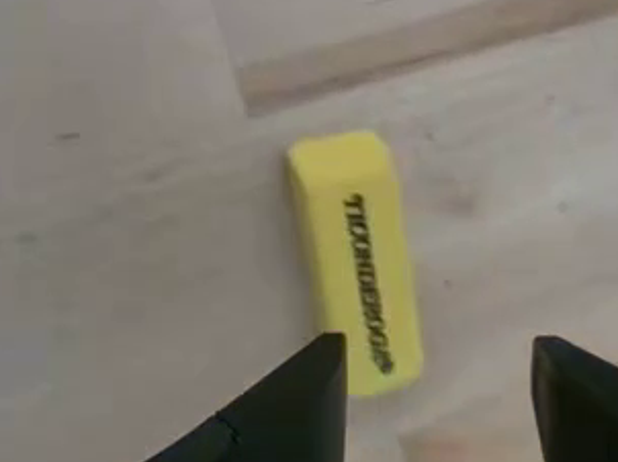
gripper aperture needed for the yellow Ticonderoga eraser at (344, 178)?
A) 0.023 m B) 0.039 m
A
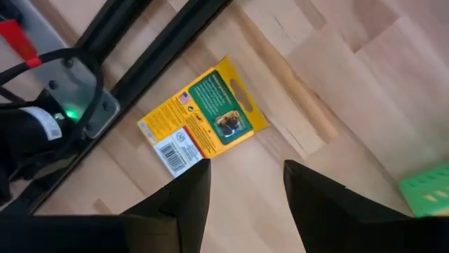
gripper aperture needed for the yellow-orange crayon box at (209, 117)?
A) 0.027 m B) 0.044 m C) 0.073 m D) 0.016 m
C
